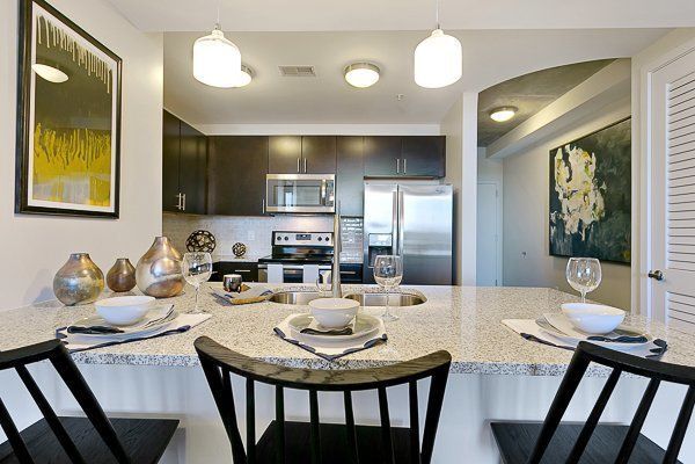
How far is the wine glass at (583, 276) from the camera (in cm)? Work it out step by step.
Edges: (582, 257), (582, 302)
Actual size ≈ 14.7 cm
Size in pixels = 302 − 257 = 45 px
Focal length ≈ 340 px
Distance from the camera = focal length × actual size / size in pixels = 340 × 14.7 / 45 = 111.1 cm
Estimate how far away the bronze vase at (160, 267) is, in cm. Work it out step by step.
Edges: (161, 235), (161, 298)
Actual size ≈ 25.7 cm
Size in pixels = 298 − 235 = 63 px
Distance from the camera = focal length × actual size / size in pixels = 340 × 25.7 / 63 = 138.7 cm
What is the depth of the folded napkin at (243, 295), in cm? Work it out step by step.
Edges: (215, 297), (272, 291)
Actual size ≈ 24.2 cm
Size in pixels = √((272 − 215)² + (297 − 291)²) = 57 px
Distance from the camera = focal length × actual size / size in pixels = 340 × 24.2 / 57 = 144.4 cm
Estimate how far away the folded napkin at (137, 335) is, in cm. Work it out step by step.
Edges: (60, 339), (210, 318)
Actual size ≈ 38.7 cm
Size in pixels = √((210 − 60)² + (339 − 318)²) = 151 px
Distance from the camera = focal length × actual size / size in pixels = 340 × 38.7 / 151 = 87.1 cm
